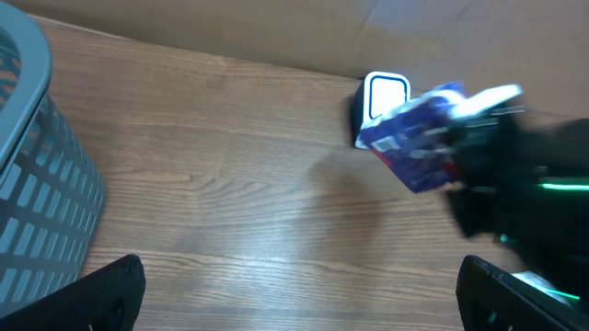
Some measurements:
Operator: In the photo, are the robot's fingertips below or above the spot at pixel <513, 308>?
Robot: In the photo, the robot's fingertips are above the spot at pixel <513, 308>.
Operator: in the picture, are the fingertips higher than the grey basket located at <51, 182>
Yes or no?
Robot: No.
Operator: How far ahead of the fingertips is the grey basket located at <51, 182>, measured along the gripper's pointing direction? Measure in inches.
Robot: I'd say 7 inches.
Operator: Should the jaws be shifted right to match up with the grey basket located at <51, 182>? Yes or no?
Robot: No
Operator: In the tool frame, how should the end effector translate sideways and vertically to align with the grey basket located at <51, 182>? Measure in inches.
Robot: The gripper should go 9 inches left and 3 inches down.
